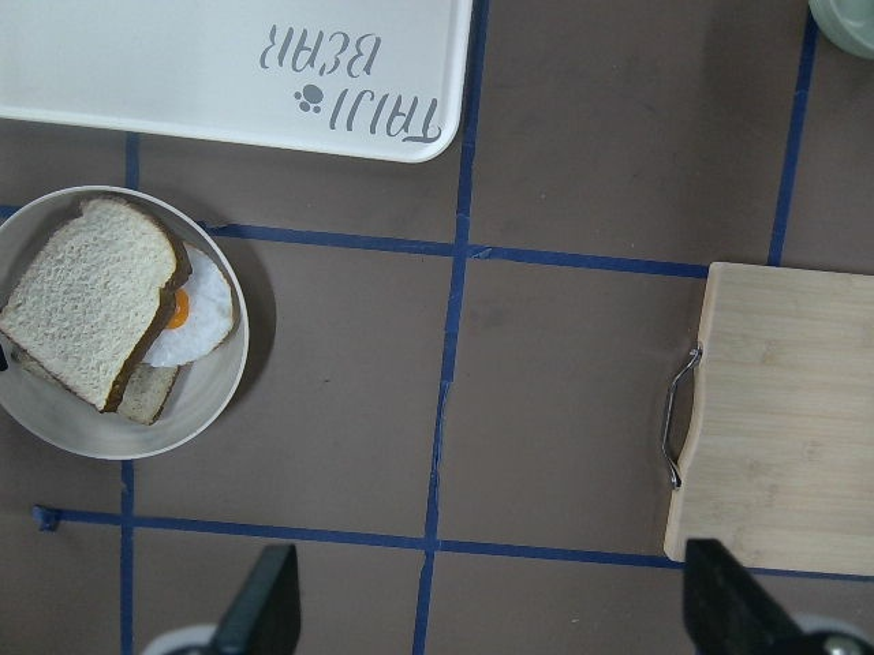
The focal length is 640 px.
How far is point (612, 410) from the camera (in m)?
0.492
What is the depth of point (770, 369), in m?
0.472
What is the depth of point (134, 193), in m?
0.437
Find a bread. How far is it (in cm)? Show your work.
Position in the image: (92, 300)
Endpoints: (50, 373), (148, 214)
Size in pixels = sqrt((148 - 50)^2 + (373 - 214)^2) = 187 px
Real size ≈ 13.6 cm
Distance from the camera = focal length * real size / size in pixels = 640 * 13.6 / 187 = 46.5 cm
